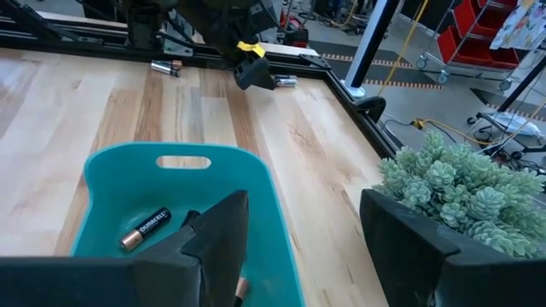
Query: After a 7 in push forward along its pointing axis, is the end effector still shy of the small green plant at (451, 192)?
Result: no
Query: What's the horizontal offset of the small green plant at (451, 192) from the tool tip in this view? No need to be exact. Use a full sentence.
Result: Lining my fingers up with the small green plant at (451, 192) takes a sideways move of 13 cm right.
